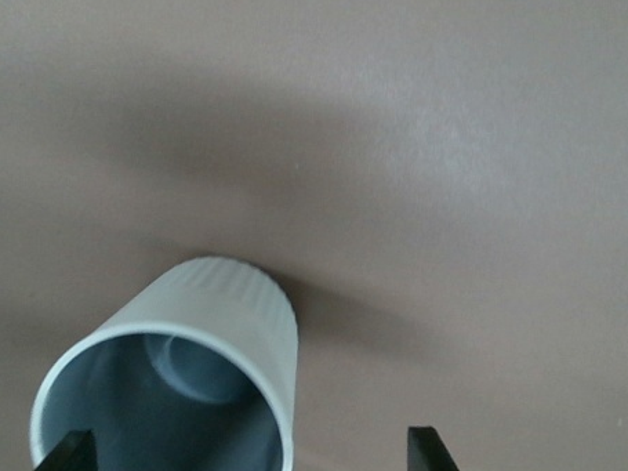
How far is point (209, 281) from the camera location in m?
0.209

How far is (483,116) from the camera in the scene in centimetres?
22.7

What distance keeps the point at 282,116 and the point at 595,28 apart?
131 mm

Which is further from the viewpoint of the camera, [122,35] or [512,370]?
[512,370]

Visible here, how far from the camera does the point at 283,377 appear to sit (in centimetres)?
18.3

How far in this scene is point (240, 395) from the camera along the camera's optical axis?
9.73 inches

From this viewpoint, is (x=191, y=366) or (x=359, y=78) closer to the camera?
(x=359, y=78)

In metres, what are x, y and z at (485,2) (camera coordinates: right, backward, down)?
(0.069, -0.219, -0.094)

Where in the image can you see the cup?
(181,423)

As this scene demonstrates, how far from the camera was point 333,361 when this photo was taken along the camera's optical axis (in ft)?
0.818

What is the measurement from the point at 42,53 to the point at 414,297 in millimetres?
196

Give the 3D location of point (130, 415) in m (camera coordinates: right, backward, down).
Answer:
(-0.076, -0.216, 0.074)

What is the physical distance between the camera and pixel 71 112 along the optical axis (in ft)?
0.755

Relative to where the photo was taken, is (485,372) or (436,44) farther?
(485,372)

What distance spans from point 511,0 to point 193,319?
0.577 ft

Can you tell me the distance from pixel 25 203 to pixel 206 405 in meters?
0.125

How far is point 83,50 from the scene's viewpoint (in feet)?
0.739

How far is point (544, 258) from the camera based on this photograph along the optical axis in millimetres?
238
